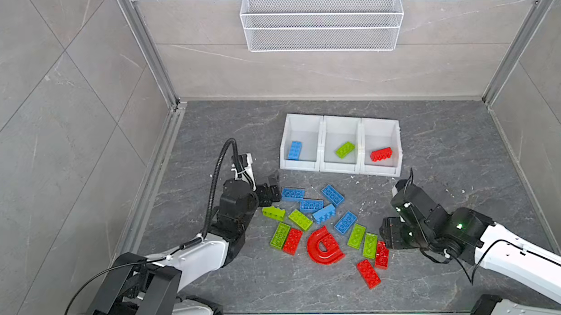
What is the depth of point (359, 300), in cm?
80.3
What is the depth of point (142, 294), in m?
0.475
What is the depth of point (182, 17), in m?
1.012
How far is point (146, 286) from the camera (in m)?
0.475
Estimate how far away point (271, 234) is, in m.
0.894
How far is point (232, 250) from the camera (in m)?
0.661
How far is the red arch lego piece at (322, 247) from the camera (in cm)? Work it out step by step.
True size ≈ 9.9 cm
Opposite edges: (311, 231), (333, 263)
Size in the image = √((333 − 311)² + (263 − 231)²) = 39 px
Focal length ≈ 330 px
Depth = focal length × true size ÷ size in the image = 330 × 9.9 ÷ 39 = 83.8 cm
